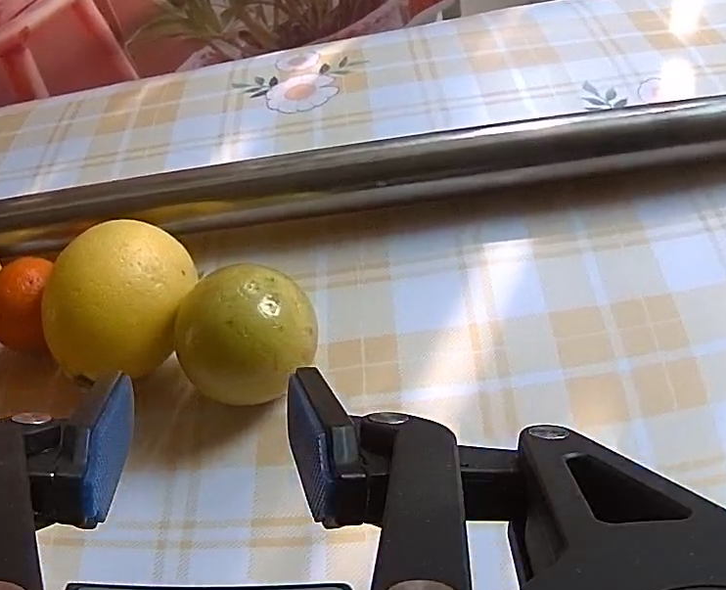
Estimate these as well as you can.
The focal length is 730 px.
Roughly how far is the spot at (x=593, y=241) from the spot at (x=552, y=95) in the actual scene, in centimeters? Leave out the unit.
10.0

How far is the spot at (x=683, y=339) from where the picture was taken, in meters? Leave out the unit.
0.244

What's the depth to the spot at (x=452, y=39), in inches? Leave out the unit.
15.6

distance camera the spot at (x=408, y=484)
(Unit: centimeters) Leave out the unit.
8.5

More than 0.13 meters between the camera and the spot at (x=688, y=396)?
yes

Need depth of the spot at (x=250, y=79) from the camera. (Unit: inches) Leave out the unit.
15.6

